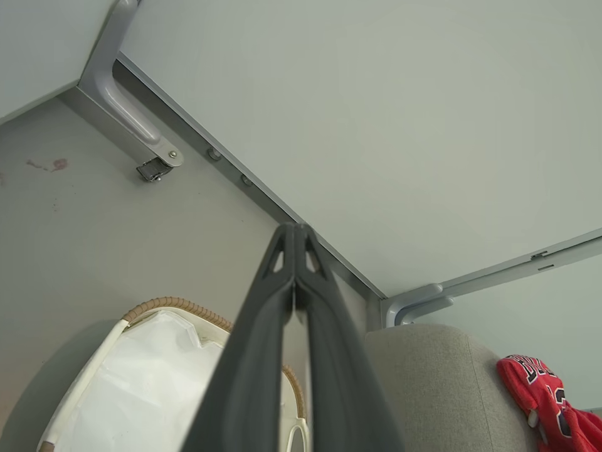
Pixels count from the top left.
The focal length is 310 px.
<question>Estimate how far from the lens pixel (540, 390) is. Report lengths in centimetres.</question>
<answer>About 49.0 centimetres.</answer>
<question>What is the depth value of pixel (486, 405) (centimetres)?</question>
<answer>About 49.5 centimetres.</answer>
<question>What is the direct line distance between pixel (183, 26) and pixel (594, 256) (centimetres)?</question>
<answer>About 102.5 centimetres.</answer>
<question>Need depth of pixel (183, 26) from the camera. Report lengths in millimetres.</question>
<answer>About 511 millimetres.</answer>
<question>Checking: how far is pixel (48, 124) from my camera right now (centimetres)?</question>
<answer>About 48.1 centimetres.</answer>
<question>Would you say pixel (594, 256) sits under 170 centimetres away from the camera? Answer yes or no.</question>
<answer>Yes.</answer>
